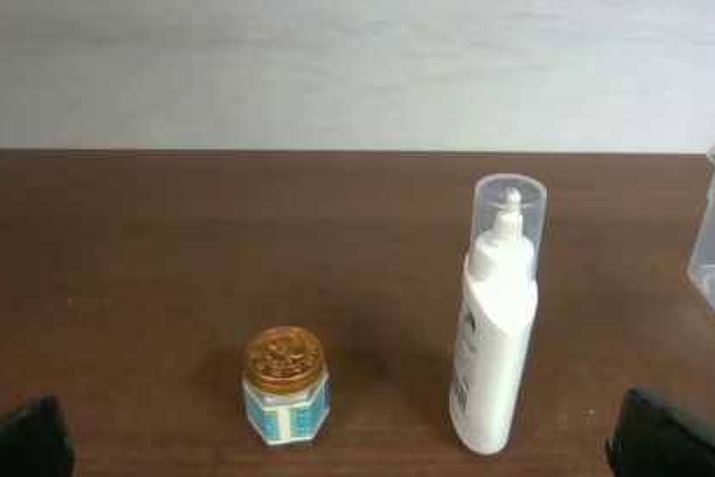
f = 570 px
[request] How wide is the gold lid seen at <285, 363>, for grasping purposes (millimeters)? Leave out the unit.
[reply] 38
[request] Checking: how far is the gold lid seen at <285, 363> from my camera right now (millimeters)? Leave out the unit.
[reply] 275
